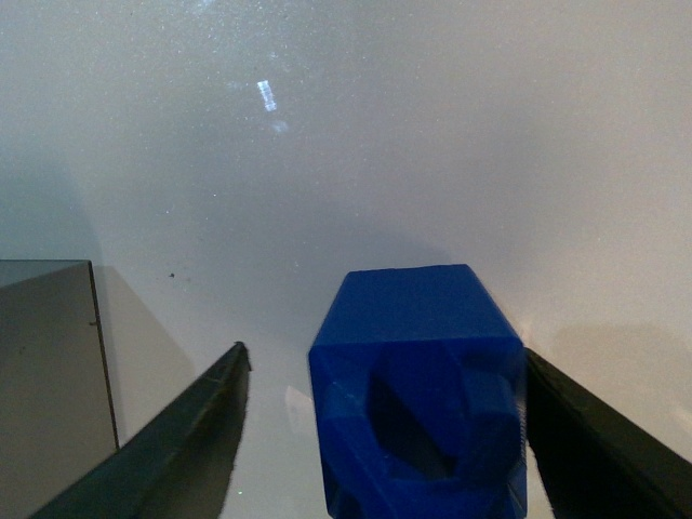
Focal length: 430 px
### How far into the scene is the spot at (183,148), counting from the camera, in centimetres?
About 15.8 centimetres from the camera.

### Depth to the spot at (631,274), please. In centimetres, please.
Around 14.8 centimetres.

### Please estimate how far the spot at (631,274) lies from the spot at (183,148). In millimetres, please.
Roughly 166 millimetres.

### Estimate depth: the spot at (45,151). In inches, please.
The spot at (45,151) sits about 6.4 inches away.

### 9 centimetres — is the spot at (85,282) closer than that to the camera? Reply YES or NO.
NO

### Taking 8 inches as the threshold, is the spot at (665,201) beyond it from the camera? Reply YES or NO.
NO

